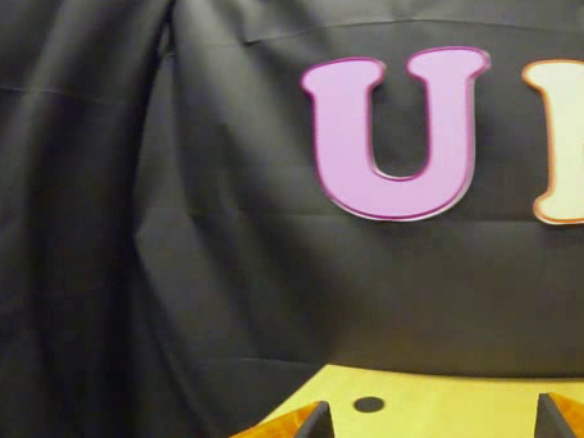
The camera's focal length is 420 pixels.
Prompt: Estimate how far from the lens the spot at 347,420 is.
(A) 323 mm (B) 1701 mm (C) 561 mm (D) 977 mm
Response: C

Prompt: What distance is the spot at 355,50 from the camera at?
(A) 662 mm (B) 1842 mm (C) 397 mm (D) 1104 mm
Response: A

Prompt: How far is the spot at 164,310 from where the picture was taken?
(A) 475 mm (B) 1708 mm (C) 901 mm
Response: C

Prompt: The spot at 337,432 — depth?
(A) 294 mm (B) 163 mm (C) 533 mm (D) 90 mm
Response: C

